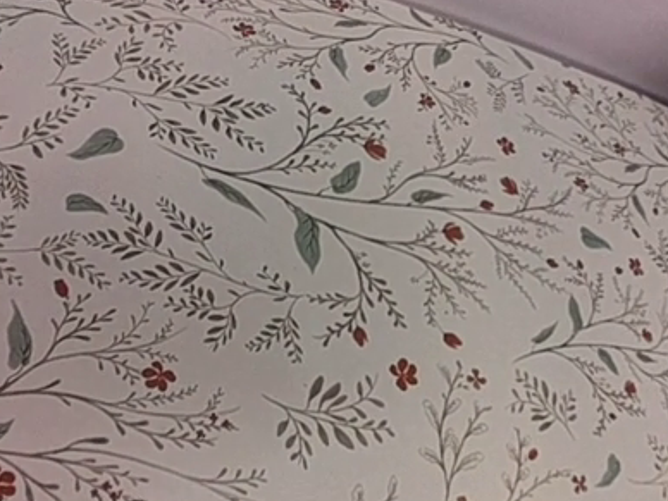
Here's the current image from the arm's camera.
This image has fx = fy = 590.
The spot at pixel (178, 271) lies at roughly 29.2 cm from the camera.
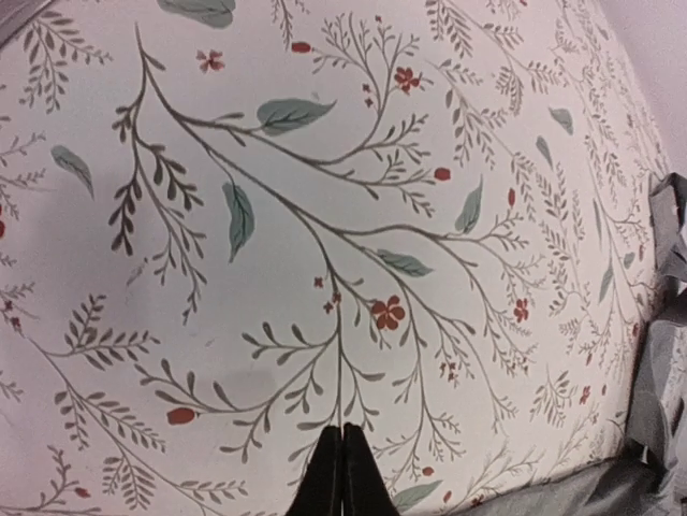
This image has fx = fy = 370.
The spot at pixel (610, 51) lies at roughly 25.1 cm from the camera.
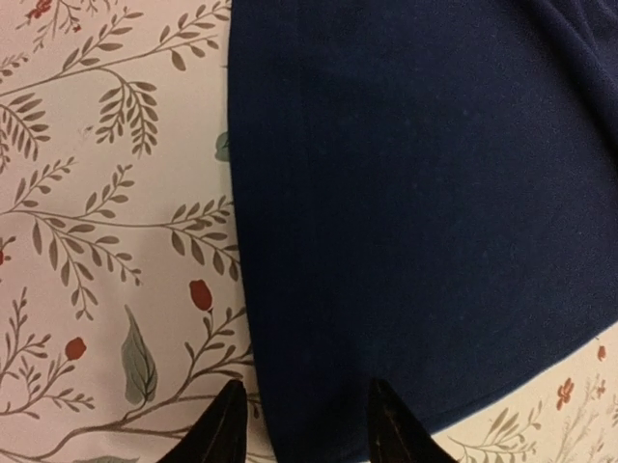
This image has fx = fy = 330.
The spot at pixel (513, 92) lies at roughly 12.5 cm from the camera.
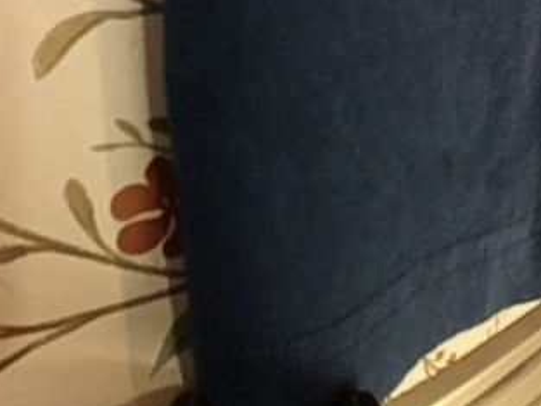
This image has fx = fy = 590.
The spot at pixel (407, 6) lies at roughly 8.9 cm from the camera.
